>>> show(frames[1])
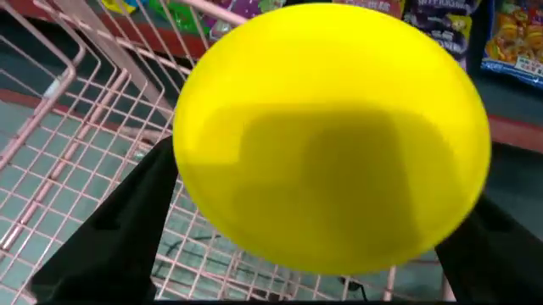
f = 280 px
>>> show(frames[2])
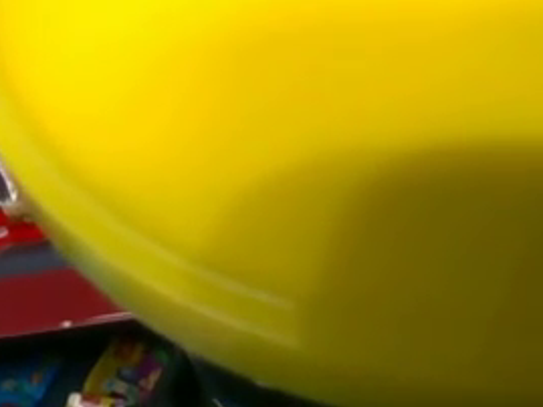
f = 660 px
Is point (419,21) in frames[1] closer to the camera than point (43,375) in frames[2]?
Yep.
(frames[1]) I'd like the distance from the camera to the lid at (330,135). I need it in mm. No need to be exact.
68 mm.
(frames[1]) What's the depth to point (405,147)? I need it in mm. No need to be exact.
66 mm.
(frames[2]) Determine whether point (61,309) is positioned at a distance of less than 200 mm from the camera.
Nope.
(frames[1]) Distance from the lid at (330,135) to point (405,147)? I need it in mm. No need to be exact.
18 mm.
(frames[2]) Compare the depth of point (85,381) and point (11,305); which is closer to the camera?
Point (11,305).
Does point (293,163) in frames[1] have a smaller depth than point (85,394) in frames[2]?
Yep.
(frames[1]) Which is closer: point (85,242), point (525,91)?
Point (85,242).
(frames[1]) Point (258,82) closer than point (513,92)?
Yep.
